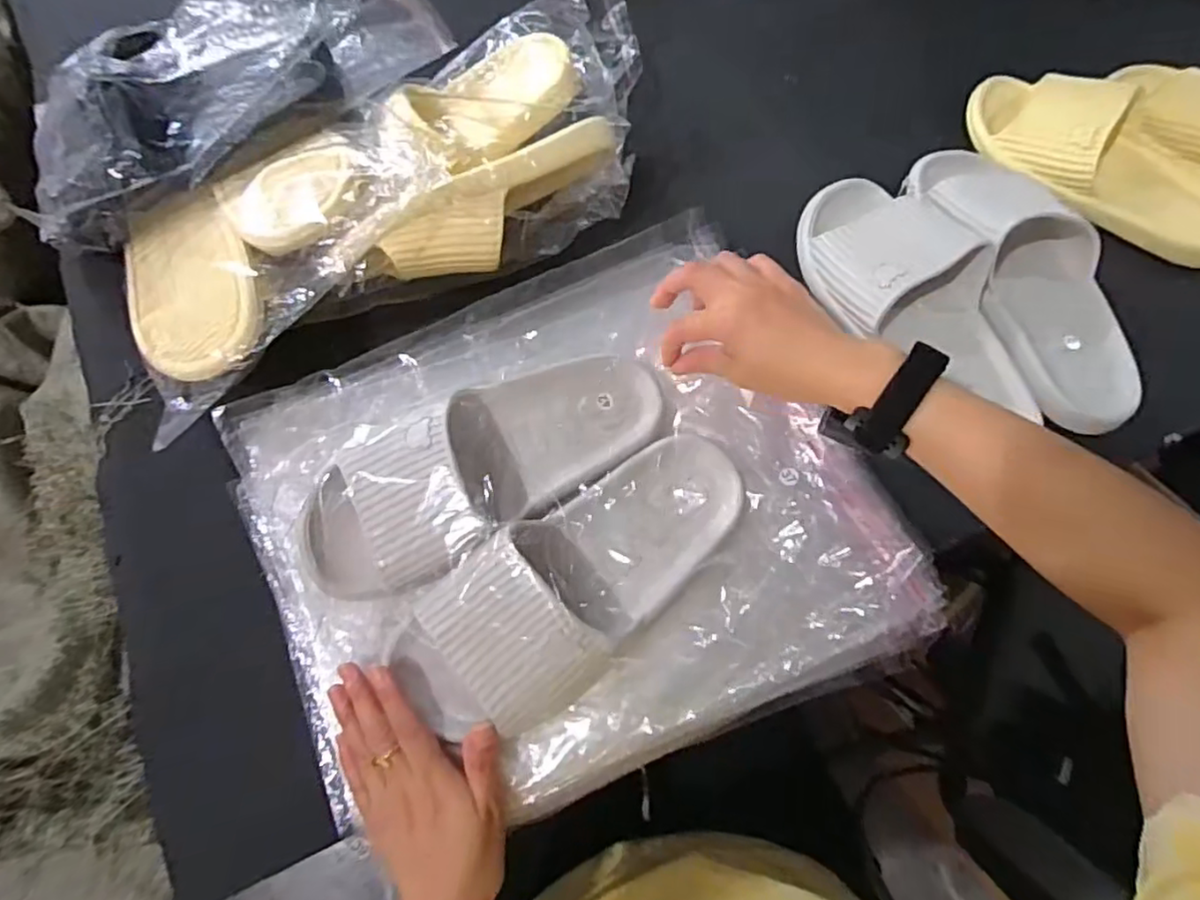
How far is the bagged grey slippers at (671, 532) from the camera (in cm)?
43.2
